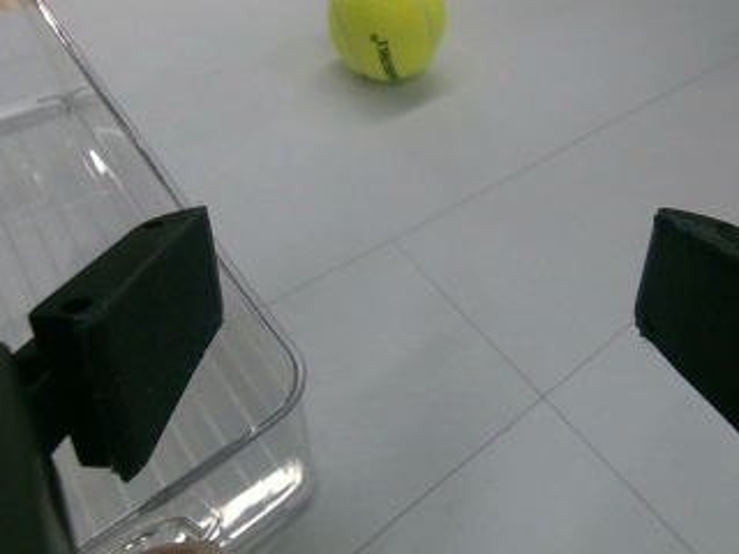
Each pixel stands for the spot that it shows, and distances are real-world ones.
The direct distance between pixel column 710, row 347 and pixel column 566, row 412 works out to 10.6 centimeters.
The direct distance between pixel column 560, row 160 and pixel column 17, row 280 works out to 25.6 centimeters.
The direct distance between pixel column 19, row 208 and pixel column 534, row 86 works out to 28.3 centimeters.
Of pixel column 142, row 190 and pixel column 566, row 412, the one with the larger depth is pixel column 142, row 190.
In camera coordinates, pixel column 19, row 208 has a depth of 22.9 centimeters.
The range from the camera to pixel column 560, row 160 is 26.2 centimeters.
